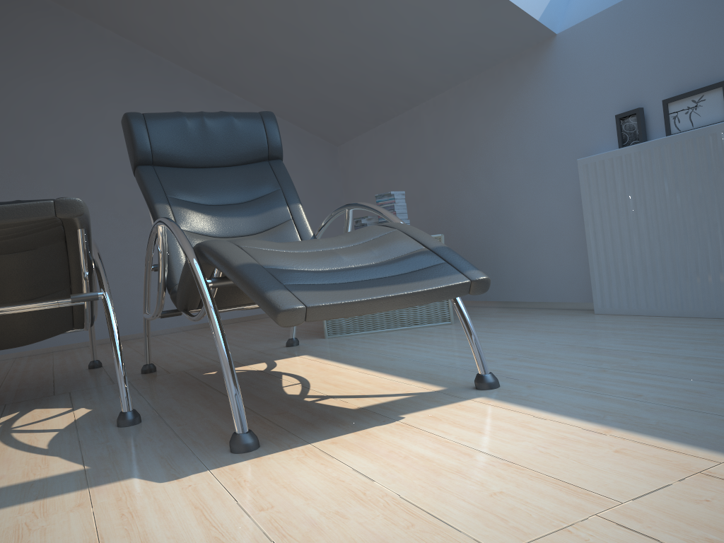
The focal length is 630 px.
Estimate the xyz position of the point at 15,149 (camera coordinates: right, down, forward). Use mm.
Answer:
(-2633, -928, 4770)

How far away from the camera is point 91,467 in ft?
5.16

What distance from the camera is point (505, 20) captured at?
3411 mm

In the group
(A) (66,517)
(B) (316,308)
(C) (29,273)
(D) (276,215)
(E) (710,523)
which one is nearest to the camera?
(E) (710,523)

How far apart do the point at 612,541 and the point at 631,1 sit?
9.18 ft

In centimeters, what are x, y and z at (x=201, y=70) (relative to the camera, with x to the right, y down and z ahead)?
(-135, -169, 528)

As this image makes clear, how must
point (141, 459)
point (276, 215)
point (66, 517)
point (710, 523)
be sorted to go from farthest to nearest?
point (276, 215) > point (141, 459) > point (66, 517) > point (710, 523)

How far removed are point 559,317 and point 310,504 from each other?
2413mm

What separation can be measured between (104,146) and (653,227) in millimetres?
4133

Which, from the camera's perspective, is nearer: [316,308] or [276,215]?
[316,308]

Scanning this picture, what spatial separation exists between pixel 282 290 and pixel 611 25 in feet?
7.99

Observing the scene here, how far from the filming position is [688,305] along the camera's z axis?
2.74 metres

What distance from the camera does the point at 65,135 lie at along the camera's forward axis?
4928mm

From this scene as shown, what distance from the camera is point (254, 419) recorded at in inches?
73.4

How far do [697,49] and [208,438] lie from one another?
99.7 inches

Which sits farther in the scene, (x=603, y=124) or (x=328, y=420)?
(x=603, y=124)

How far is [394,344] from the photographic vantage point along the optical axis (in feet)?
9.94

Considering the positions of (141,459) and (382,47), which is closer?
(141,459)

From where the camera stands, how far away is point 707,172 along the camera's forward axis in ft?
8.50

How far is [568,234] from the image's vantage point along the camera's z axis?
348 cm

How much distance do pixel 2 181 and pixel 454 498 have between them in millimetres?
4744

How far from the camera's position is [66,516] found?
49.3 inches

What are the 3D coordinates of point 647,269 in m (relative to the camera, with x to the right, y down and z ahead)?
(1.32, -0.01, 2.91)
